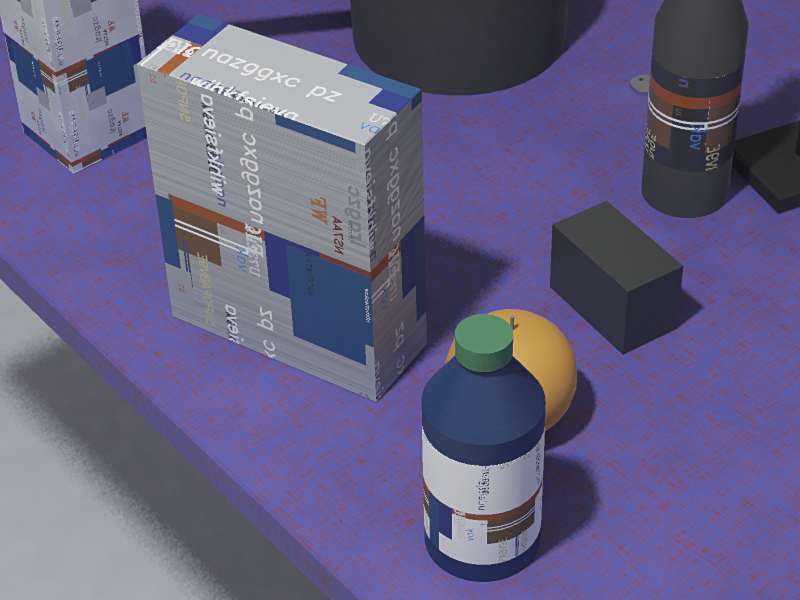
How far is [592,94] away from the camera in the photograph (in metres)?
1.370

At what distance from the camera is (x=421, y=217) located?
43.28 inches

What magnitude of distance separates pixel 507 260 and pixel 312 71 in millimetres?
238

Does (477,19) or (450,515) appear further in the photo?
(477,19)

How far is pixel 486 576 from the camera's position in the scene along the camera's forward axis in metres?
1.025

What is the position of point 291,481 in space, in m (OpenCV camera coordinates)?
(-0.064, 0.107, 1.088)

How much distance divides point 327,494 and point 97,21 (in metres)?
0.387

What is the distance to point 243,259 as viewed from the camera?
112.1 centimetres

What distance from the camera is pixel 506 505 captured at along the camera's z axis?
0.989 m

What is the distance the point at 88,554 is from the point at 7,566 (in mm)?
91

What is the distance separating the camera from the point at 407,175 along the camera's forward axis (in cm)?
106.3

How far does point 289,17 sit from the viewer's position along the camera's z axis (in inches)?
57.37

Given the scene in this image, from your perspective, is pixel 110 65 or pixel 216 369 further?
pixel 110 65

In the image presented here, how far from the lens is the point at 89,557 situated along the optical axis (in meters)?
2.083

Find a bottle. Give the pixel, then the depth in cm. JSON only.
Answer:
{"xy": [483, 456], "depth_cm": 96.1}

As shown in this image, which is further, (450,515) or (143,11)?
(143,11)

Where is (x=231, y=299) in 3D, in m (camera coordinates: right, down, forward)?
(-0.105, 0.000, 1.152)

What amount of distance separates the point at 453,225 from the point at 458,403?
32.3cm
